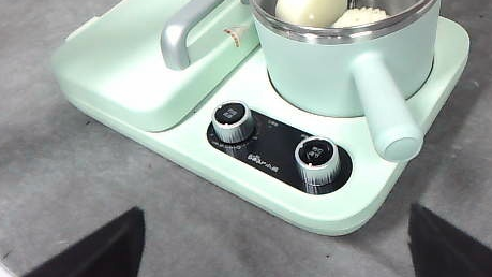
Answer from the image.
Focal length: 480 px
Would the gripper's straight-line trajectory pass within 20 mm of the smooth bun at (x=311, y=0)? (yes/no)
No
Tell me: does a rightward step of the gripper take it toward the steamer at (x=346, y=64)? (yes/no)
Yes
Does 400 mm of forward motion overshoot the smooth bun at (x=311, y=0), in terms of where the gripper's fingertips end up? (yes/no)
Yes
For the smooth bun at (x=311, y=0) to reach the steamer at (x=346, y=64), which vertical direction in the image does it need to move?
Down
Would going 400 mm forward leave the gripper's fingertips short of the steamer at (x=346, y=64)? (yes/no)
No
